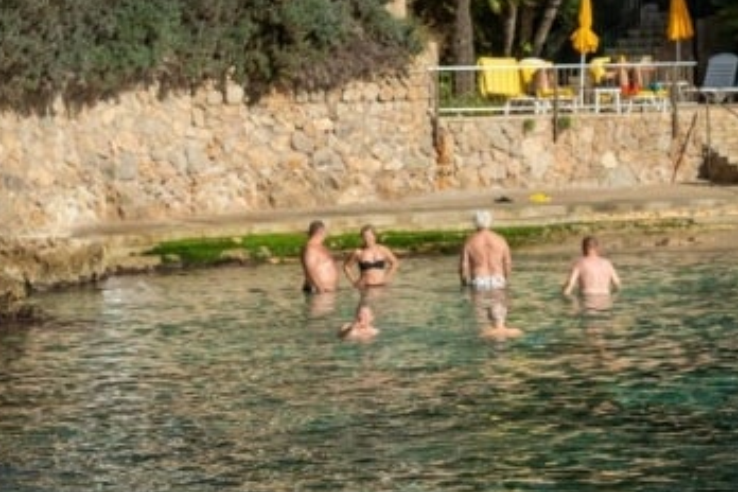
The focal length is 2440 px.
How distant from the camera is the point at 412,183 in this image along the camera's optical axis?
36.4 m

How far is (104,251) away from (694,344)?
914cm

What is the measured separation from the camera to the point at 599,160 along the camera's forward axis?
121ft

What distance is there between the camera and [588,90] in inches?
1490

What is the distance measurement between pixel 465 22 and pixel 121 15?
23.2 feet

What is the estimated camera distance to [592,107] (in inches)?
1463

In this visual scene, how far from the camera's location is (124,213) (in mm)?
33848

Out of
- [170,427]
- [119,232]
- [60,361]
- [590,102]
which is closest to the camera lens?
[170,427]

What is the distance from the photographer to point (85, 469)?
17.9 m

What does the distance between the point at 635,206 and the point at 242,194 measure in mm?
5738

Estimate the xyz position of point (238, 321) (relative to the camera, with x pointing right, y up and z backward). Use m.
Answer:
(-1.38, -0.80, -25.89)

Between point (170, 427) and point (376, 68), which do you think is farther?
point (376, 68)

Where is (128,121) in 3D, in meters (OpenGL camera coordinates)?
(-3.37, 1.74, -34.15)

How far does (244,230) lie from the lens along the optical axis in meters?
32.1

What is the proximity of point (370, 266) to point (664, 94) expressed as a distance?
11.0 m

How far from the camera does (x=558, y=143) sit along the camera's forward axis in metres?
36.5

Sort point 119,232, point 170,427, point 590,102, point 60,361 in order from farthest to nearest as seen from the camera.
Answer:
1. point 590,102
2. point 119,232
3. point 60,361
4. point 170,427

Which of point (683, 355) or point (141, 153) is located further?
point (141, 153)

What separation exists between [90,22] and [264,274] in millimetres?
5213

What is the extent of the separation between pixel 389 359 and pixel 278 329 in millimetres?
2325

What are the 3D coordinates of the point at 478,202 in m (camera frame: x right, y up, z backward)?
(1.54, 0.61, -34.50)

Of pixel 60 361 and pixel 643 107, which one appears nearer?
pixel 60 361

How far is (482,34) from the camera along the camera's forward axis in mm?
42300
